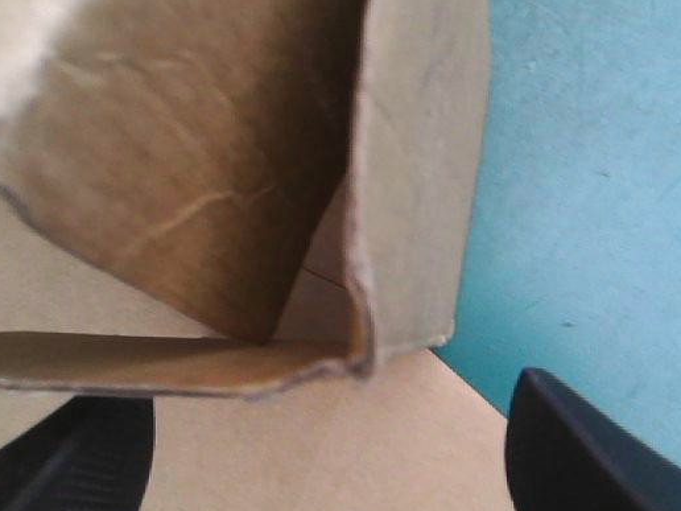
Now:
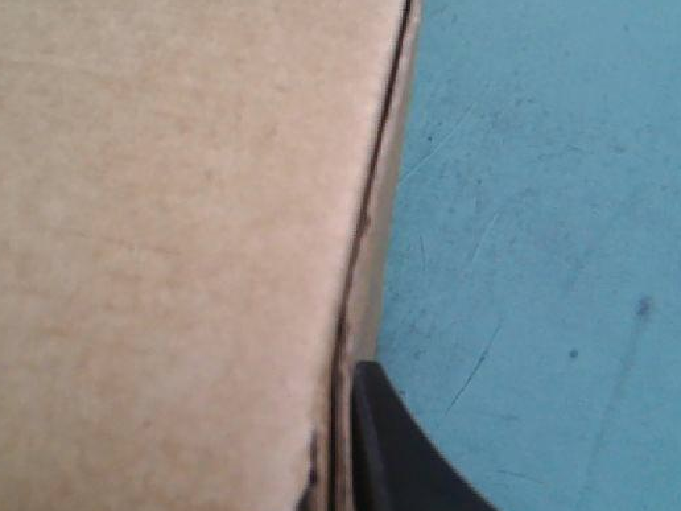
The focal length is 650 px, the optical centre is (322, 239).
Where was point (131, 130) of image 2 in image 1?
out of view
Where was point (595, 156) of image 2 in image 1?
out of view
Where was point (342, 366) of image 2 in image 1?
on the gripper
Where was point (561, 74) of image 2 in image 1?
out of view
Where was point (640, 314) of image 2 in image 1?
out of view
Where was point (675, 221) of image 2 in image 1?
out of view
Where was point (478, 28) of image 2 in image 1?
out of view
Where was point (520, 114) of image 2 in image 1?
out of view
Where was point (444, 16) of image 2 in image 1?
out of view
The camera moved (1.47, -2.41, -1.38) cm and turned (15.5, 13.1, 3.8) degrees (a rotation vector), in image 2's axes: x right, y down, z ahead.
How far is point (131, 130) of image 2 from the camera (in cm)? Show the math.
In image 1: out of view, so can't triangulate
Depth ≈ 11.1 cm
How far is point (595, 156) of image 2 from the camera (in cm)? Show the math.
In image 1: out of view, so can't triangulate
Depth ≈ 30.3 cm
